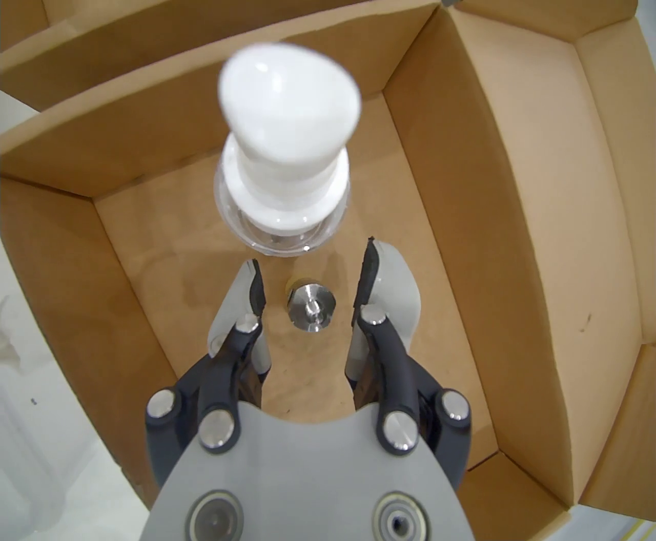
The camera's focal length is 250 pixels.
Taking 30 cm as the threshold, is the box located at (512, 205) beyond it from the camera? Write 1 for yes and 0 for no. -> 0
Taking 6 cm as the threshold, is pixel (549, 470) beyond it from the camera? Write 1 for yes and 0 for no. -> 1
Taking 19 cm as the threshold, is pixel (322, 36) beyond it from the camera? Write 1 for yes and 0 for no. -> 0
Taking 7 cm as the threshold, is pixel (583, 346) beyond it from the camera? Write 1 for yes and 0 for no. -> 1
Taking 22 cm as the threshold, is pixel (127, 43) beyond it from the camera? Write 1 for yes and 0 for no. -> 0
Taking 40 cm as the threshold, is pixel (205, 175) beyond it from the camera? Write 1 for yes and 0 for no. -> 0
